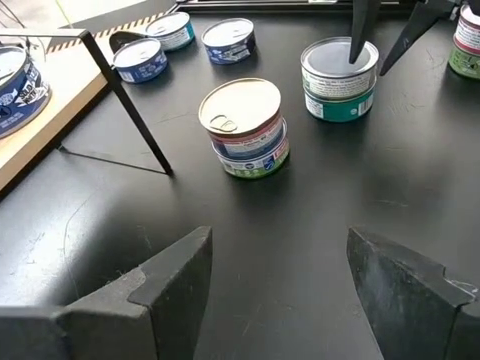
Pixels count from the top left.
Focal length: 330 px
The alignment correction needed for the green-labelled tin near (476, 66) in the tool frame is 25cm right and 6cm up.
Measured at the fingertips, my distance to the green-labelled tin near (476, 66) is 40cm.
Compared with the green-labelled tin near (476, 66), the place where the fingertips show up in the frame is lower.
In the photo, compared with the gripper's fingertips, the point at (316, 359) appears lower.
